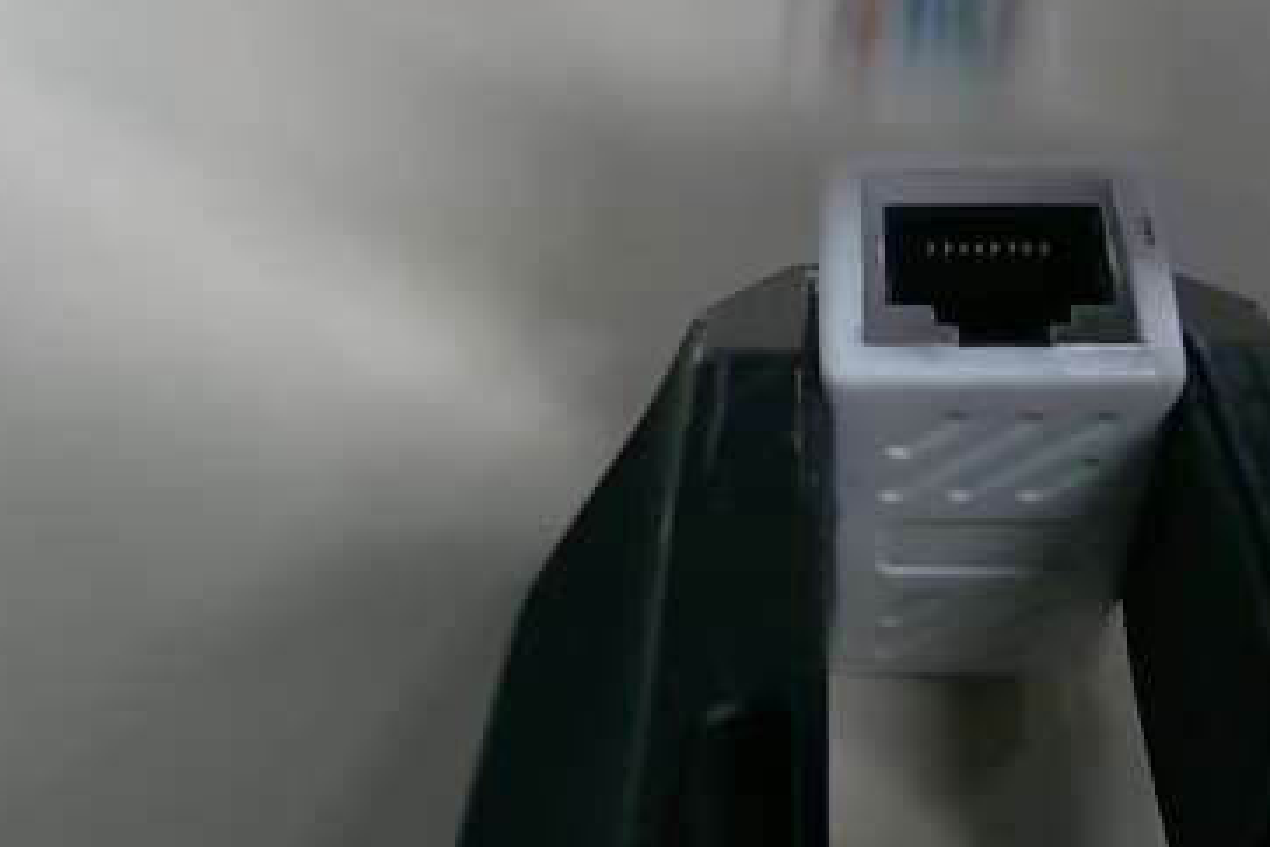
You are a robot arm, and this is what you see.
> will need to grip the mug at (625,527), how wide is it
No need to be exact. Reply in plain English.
I don't see a mug.
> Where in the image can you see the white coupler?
(995,449)
